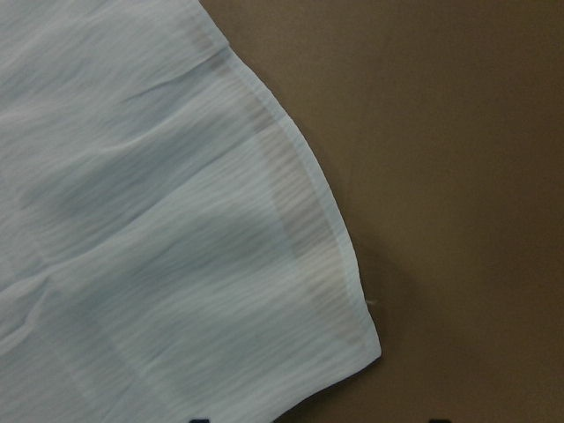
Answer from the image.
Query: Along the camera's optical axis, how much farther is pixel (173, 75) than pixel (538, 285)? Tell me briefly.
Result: Just about 4 cm.
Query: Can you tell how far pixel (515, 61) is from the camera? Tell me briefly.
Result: 21 cm.
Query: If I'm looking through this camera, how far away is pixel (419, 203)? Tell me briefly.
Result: Estimated at 21 cm.
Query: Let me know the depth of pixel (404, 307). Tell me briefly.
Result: Close to 20 cm.
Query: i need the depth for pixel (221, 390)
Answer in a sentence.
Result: The depth is 20 cm.
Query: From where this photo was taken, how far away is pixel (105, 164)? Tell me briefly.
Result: 23 cm from the camera.
